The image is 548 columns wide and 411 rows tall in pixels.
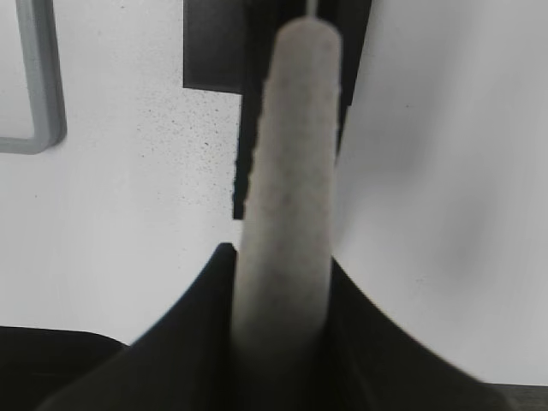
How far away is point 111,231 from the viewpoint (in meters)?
0.226

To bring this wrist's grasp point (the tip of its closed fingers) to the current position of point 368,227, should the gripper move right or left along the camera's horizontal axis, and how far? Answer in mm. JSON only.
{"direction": "right", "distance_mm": 52}

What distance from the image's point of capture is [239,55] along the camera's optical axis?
0.590 feet

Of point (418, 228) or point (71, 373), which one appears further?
point (71, 373)

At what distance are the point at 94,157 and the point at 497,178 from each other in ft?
0.665

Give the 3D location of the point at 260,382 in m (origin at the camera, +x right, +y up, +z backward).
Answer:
(-0.003, -0.036, -0.080)

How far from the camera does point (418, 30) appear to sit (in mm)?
182

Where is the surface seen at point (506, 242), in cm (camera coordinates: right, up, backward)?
(12.9, -3.0, -23.8)

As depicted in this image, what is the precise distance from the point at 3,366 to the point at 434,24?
1.051 feet

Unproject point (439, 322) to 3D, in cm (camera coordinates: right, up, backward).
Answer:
(10.3, -8.3, -26.6)

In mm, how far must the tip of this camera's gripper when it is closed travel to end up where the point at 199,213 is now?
110

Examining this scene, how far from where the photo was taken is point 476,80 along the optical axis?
7.60 inches

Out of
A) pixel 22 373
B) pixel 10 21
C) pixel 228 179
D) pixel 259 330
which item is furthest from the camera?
pixel 22 373

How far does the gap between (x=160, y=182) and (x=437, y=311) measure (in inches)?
7.22

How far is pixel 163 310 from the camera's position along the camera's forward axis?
255mm

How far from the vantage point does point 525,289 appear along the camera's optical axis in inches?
10.05

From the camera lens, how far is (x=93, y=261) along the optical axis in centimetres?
23.6

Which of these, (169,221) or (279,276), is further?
(169,221)

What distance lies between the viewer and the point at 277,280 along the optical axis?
0.269ft

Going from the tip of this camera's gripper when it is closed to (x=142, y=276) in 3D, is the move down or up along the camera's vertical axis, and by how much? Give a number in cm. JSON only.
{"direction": "down", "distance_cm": 2.4}

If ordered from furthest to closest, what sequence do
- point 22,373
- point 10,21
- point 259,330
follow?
1. point 22,373
2. point 10,21
3. point 259,330

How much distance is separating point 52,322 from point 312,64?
24.4 centimetres

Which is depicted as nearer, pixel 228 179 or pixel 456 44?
pixel 456 44

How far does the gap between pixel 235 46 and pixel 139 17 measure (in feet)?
0.135

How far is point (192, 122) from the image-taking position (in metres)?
0.198

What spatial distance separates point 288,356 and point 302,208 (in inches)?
1.11

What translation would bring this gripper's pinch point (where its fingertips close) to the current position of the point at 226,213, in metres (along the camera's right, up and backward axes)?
(-0.025, 0.013, -0.102)
